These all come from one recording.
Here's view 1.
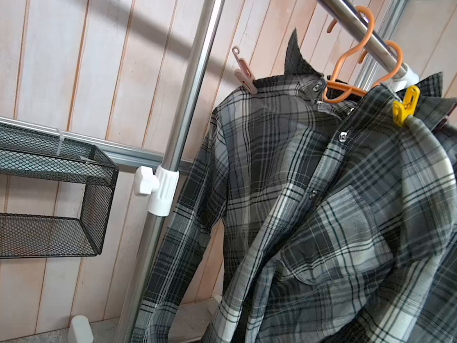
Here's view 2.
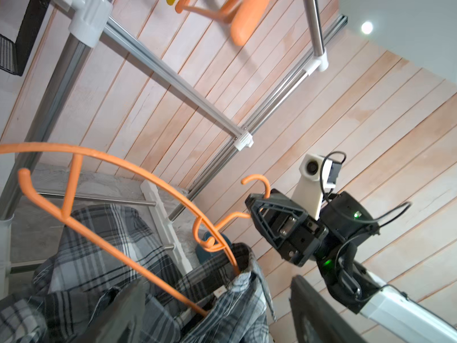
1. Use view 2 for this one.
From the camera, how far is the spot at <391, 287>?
About 326 millimetres.
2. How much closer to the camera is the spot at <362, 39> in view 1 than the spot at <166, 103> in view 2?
212 millimetres.
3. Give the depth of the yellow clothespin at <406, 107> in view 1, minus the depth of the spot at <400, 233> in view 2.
-273 millimetres.
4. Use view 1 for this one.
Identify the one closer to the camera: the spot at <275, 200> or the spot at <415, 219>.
The spot at <415, 219>.
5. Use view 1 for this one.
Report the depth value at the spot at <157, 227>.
About 311 millimetres.
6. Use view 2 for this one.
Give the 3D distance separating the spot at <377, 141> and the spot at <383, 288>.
About 514 millimetres.
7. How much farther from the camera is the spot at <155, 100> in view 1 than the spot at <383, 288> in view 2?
214 millimetres.
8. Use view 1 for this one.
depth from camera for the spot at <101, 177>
About 346 millimetres.
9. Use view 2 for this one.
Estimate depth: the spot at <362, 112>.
About 706 millimetres.
